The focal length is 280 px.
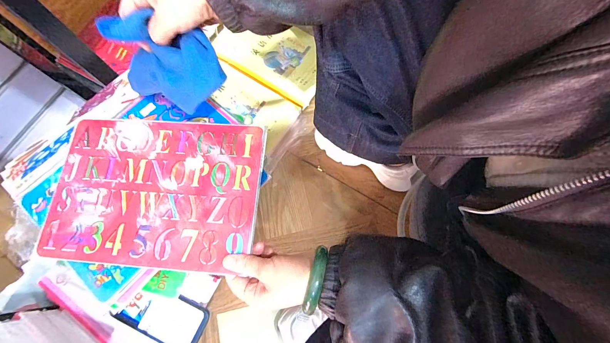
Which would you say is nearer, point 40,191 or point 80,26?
point 40,191

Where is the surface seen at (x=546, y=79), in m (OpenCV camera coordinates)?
(0.130, -0.050, 0.151)

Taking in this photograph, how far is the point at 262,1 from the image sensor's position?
0.867 ft

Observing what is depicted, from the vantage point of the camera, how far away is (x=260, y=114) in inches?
23.76

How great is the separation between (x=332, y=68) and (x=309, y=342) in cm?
41.8

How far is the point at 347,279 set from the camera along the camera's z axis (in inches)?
10.30

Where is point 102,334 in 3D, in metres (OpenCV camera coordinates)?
(-0.345, 0.278, 0.480)

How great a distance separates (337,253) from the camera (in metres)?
0.30

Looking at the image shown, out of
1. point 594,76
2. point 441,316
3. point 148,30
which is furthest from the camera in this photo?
point 148,30

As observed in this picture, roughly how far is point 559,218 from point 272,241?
0.54 m

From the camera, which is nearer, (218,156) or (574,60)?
(574,60)

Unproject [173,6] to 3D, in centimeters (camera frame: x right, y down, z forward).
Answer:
(-12.8, -16.1, 27.4)

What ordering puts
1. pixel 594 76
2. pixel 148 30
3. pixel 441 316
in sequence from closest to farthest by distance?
1. pixel 594 76
2. pixel 441 316
3. pixel 148 30

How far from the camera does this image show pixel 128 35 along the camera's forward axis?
0.962 ft

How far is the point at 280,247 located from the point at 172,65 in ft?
1.45

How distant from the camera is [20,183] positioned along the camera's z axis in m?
0.38

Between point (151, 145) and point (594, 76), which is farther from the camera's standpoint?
point (151, 145)

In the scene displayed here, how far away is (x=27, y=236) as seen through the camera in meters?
0.60

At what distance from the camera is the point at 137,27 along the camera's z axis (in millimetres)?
294

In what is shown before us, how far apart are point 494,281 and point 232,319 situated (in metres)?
0.54

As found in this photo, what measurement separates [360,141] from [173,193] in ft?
1.18

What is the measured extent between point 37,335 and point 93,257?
0.852 feet

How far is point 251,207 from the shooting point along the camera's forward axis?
1.150 feet
